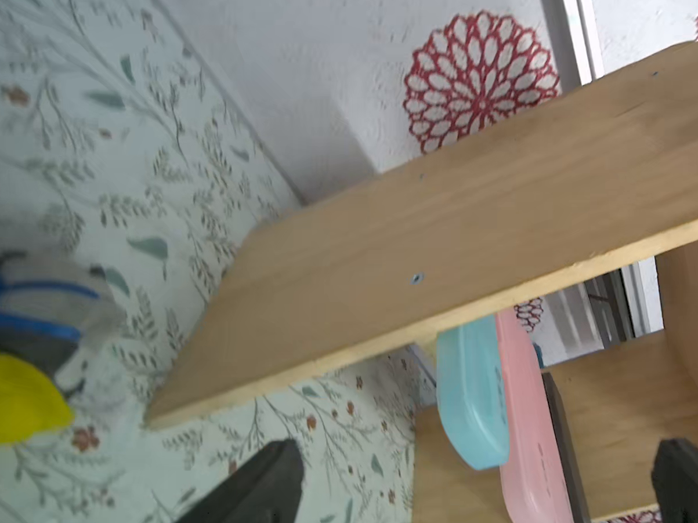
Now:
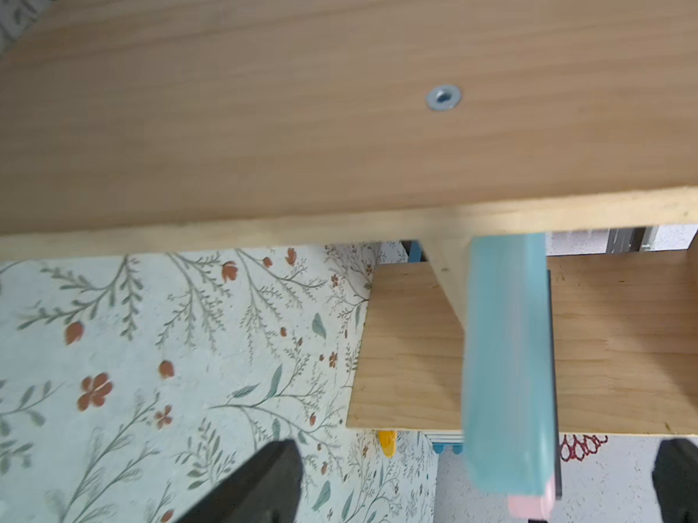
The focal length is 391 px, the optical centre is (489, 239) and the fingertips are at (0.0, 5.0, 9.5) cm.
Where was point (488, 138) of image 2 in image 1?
[434, 291]
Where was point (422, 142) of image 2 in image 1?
[408, 300]
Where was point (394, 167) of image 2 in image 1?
[396, 315]
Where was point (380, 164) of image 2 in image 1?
[390, 315]
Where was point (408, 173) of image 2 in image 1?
[402, 315]
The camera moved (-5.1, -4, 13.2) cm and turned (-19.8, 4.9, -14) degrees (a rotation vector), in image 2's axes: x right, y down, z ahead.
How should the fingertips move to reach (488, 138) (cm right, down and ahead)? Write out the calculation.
Match in image 1: (434, 291)
Lens distortion: small
Without the rotation = (434, 291) rotated by (19.8, -4.9, 14) degrees = (403, 135)
Parallax in x = 403 - 488 = -85 px
Pixels from centre = 403 - 489 = -86 px
Depth = (focal length * move right - pixels from centre * move ahead) / parallax = (391 * (-5.1) - (-86) * 13.2) / (-85) = (-1994.1 - (-1135.2)) / (-85) = -858.9 / (-85) = 10.1 cm
Right of the camera: about 0.0 cm
Down from the camera: about -2.4 cm
From the fingertips = (right, down, depth) - fingertips = (0.0, -2.4, 10.1) - (0.0, 5.0, 9.5) = (0.0, -7.4, 0.6) cm
Would the fingertips close on that exact spot? no
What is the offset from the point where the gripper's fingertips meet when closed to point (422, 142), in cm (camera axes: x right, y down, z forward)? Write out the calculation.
Match in image 1: (408, 300)
Lens distortion: small
Without the rotation = (408, 300) rotated by (19.8, -4.9, 14) degrees = (375, 138)
Parallax in x = 375 - 422 = -47 px
Pixels from centre = 375 - 489 = -114 px
Depth = (focal length * move right - pixels from centre * move ahead) / parallax = (391 * (-5.1) - (-114) * 13.2) / (-47) = (-1994.1 - (-1504.8)) / (-47) = -489.3 / (-47) = 10.4 cm
Right of the camera: about -1.8 cm
Down from the camera: about -2.4 cm
From the fingertips = (right, down, depth) - fingertips = (-1.8, -2.4, 10.4) - (0.0, 5.0, 9.5) = (-1.8, -7.4, 0.9) cm
Would the fingertips close on that exact spot? no
